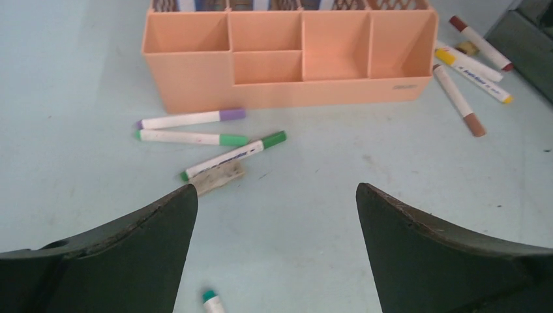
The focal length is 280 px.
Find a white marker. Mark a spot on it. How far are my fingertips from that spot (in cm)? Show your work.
Where the fingertips would meet: pixel (274, 191), depth ~ 14.9 cm
White marker: pixel (147, 135), depth ~ 30.5 cm
Ahead = object depth - fingertip depth = 30.5 - 14.9 = 15.6 cm
Right of the fingertips ~ -14.2 cm
Down from the fingertips ~ -4.2 cm
Total distance = sqrt(ahead**2 + right**2 + down**2) = sqrt(15.6**2 + (-14.2)**2 + (-4.2)**2) = 21.5 cm
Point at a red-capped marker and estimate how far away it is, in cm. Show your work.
Position in the image: (490, 52)
Edge pixels: (451, 18), (511, 70)
Size in pixels = sqrt((511 - 451)**2 + (70 - 18)**2) = 79 px
Real size ~ 12.1 cm
Distance = focal length * real size / size in pixels = 280 * 12.1 / 79 = 42.9 cm
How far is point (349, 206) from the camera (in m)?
0.293
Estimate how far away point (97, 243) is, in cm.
7.4
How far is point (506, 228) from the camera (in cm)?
29.4
